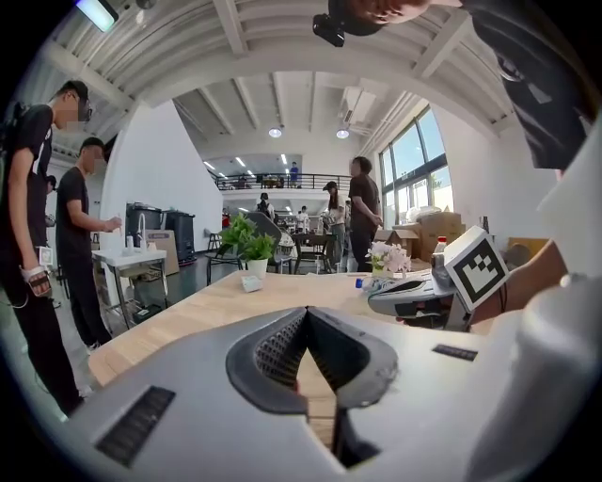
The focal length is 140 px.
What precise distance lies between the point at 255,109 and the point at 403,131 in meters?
6.068

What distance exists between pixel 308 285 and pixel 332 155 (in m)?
7.282

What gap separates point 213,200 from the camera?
4115 mm

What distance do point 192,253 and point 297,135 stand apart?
22.111 feet

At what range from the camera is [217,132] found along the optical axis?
217.56 inches

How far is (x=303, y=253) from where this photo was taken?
2.129 m

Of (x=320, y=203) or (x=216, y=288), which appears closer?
(x=216, y=288)

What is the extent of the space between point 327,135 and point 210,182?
5766 mm

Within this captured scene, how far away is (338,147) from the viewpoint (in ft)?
20.477

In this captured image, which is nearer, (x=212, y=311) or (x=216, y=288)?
(x=212, y=311)

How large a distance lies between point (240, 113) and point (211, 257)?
699.9cm

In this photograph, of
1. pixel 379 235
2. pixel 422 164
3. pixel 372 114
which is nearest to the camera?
pixel 379 235

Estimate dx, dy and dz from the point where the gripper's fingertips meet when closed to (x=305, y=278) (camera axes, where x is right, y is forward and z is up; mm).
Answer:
(1, 597, -151)

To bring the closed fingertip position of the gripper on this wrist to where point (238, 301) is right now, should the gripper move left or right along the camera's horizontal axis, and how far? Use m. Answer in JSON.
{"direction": "left", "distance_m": 0.222}

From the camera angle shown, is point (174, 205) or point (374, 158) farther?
point (374, 158)

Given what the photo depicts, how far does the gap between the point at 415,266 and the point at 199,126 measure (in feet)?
30.032

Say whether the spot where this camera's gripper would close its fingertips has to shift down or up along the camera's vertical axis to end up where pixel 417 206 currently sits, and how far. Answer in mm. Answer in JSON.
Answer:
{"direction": "up", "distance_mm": 1035}

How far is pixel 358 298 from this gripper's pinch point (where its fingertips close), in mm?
426

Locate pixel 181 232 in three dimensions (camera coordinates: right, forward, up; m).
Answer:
(-2.237, 2.132, 0.092)

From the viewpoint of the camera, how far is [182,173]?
8.286 feet

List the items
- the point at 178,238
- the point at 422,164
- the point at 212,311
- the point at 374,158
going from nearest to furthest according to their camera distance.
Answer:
the point at 212,311 < the point at 178,238 < the point at 422,164 < the point at 374,158

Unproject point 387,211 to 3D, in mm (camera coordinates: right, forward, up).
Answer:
(3477, 5378, 1113)

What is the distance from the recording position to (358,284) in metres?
0.505

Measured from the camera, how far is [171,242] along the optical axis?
1.734 metres

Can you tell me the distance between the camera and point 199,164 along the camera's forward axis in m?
3.158

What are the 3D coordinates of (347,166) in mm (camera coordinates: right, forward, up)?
(2188, 6464, 3575)

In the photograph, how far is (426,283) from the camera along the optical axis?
0.165 metres
